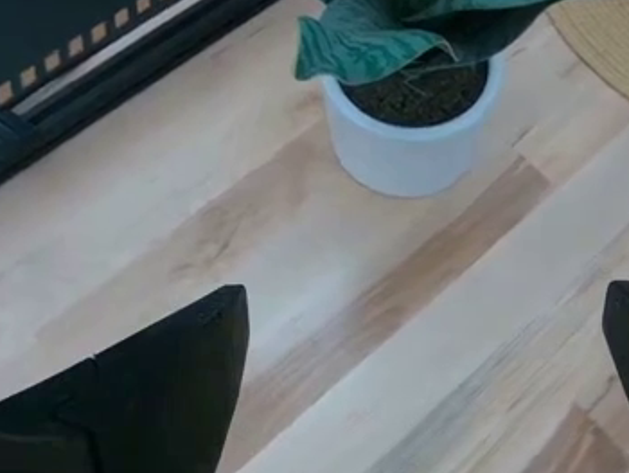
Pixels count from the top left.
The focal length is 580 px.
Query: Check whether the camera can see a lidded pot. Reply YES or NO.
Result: NO
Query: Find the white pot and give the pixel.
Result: (414,133)
